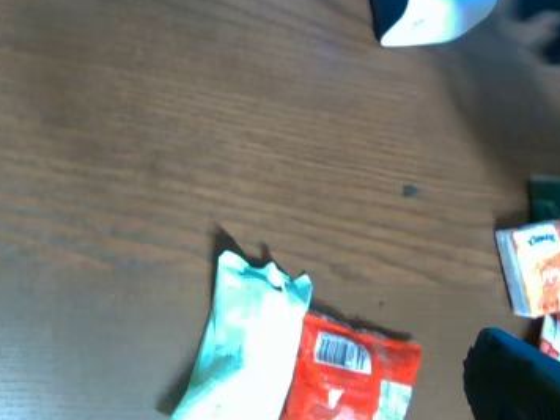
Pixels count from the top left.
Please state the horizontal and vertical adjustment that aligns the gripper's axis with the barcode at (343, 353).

right: 9.0cm / down: 20.4cm

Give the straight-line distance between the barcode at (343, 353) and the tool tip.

30.1cm

